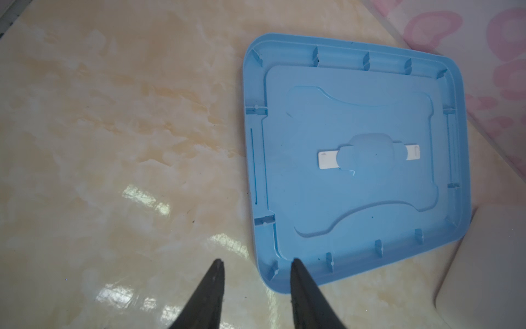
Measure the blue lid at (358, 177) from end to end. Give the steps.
Real span ~ 25.5 cm
Edge pixels: (351, 42), (364, 270)
Span in the image = sqrt((364 - 351)**2 + (270 - 42)**2) = 228 px
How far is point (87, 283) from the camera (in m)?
0.150
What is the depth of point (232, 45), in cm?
19.0
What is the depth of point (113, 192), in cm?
15.7
